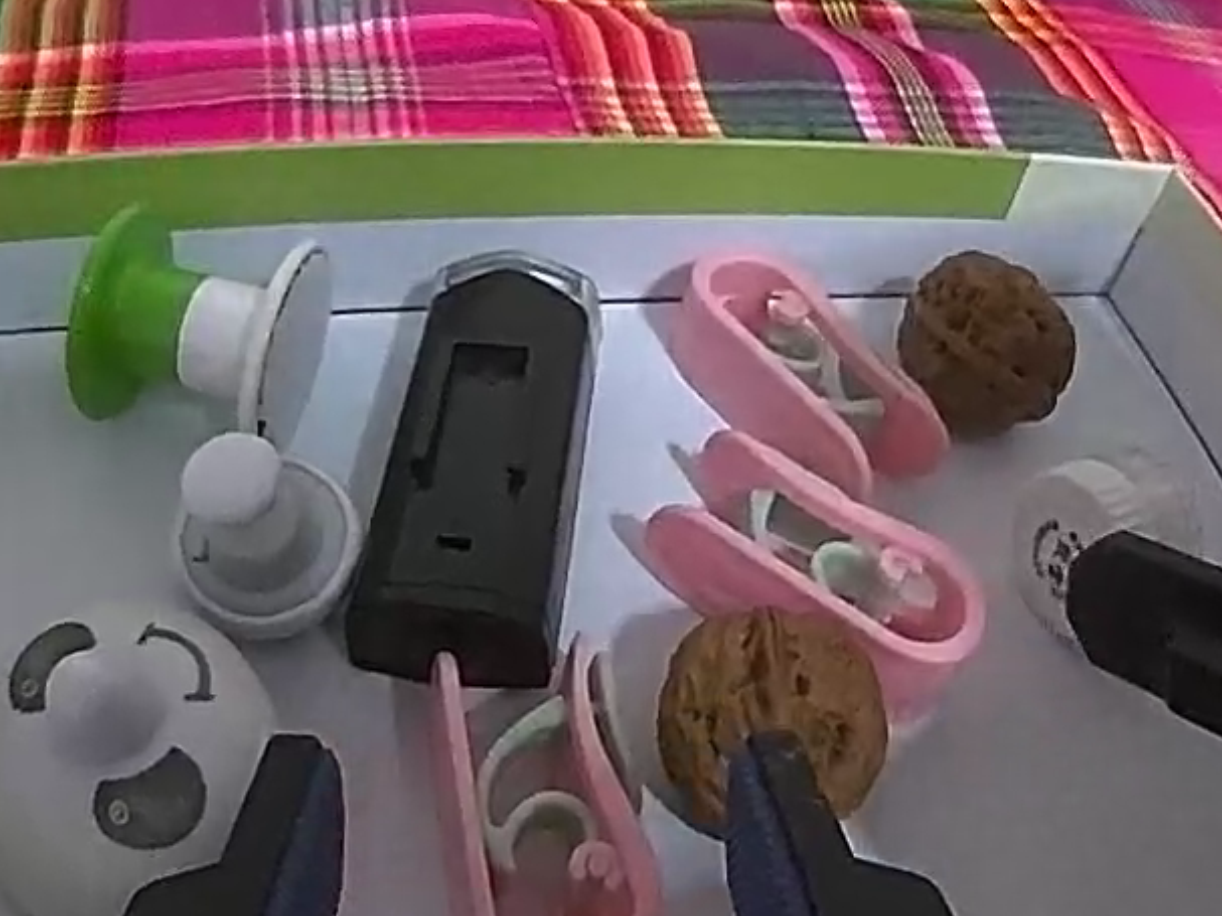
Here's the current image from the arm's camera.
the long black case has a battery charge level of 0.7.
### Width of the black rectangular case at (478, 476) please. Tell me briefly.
Just about 2.6 cm.

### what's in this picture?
it shows dark gripper fingers over a white box of assorted small objects, with a colorful striped cloth behind it.

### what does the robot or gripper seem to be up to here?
it seems to be picking up or sorting small objects in a shallow box.

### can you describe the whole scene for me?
a shallow white box with a green rim holds a mix of small things, including pink clip-like pieces, two brown walnut-like balls, a long black case and some white and green knobbed pieces. dark gripper fingers reach in from the bottom and right edges. behind the box there's a bright pink striped and checked cloth.

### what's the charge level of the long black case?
0.7

